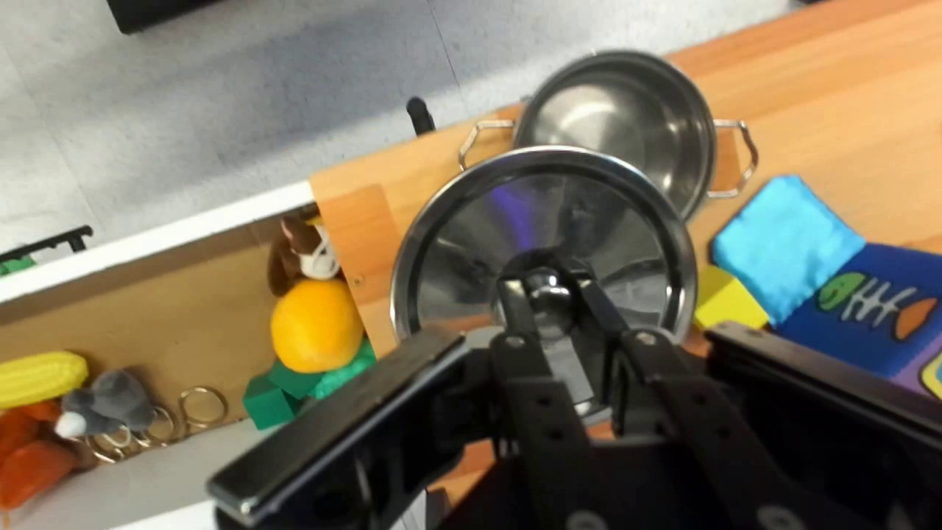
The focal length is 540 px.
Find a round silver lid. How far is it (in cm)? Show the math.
Pixel: (557, 197)
Endpoints: (401, 243), (690, 242)
Apparent size = sqrt((690 - 401)**2 + (243 - 242)**2) = 289 px
Physical size ~ 9.4 cm
Distance from the camera = focal length * physical size / apparent size = 540 * 9.4 / 289 = 17.6 cm
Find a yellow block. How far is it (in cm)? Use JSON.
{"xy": [727, 302], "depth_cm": 27.8}
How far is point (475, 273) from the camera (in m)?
0.18
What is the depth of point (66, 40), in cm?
78.4
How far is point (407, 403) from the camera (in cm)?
10.4
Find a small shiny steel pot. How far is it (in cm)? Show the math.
Pixel: (620, 105)
Endpoints: (526, 105), (758, 157)
Apparent size = sqrt((758 - 526)**2 + (157 - 105)**2) = 238 px
Physical size ~ 13.2 cm
Distance from the camera = focal length * physical size / apparent size = 540 * 13.2 / 238 = 29.9 cm
